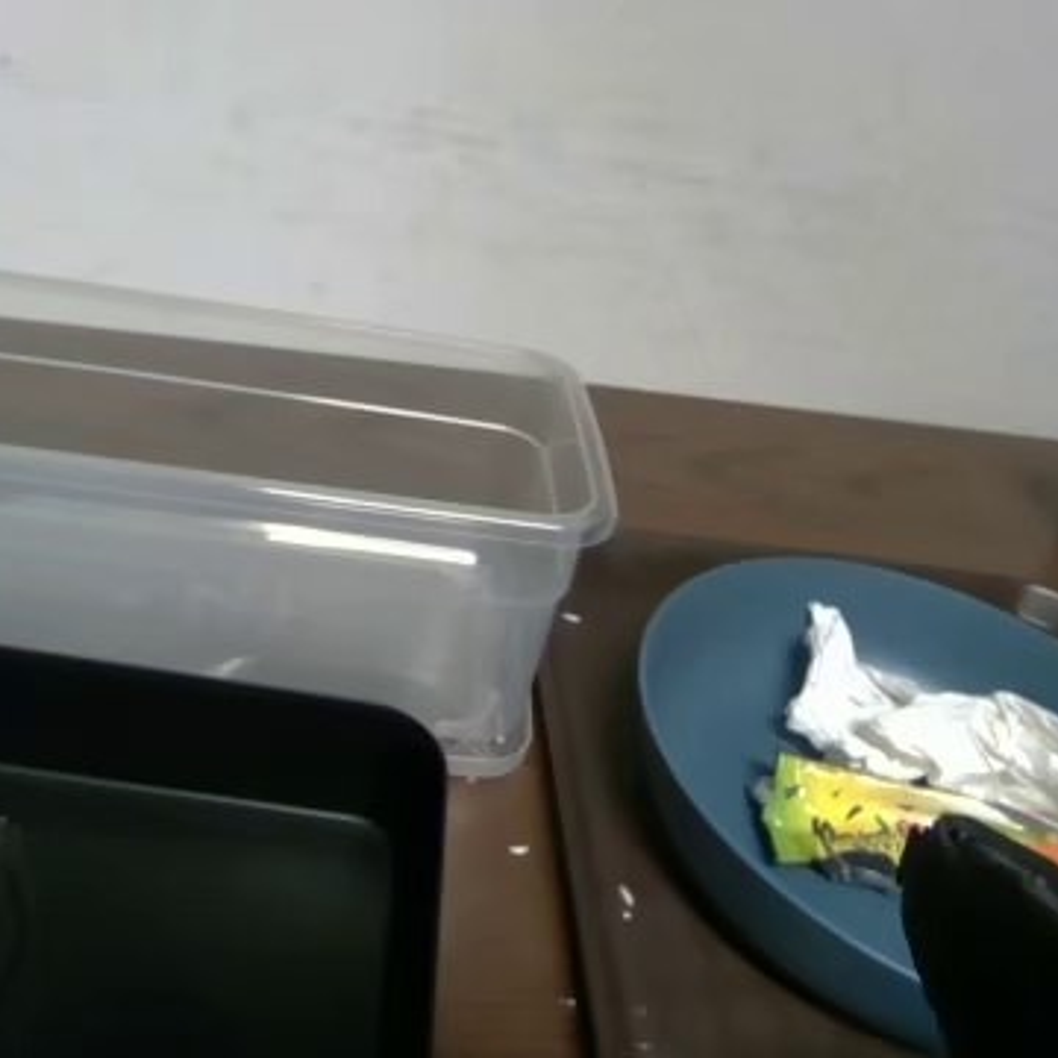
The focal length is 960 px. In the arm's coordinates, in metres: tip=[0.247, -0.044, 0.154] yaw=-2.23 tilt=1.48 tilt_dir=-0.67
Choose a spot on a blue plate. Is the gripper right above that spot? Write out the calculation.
Blue plate: pixel (724, 645)
Spot straight below the gripper: below the picture
Offset right in the picture ≈ 0.125 m
Offset up in the picture ≈ 0.227 m
Picture right, in the arm's axes = (cos(yaw), sin(yaw)) = (cos(-2.23), sin(-2.23)) = (-0.612, -0.790)
Picture up, in the arm's axes = (-sin(yaw), cos(yaw)) = (0.790, -0.612)
Move = offset right × picture right + offset up × picture up = 0.125 × (-0.612, -0.790) + 0.227 × (0.790, -0.612) = (0.103, -0.238) m
Goal = tip + move = (0.247, -0.044) + (0.103, -0.238) = (0.350, -0.282) m
Distance to move = √(0.103² + (-0.238)²) = 0.259 m
Lined up (within 0.02 m)? 0.259 ≥ 0.02, so no
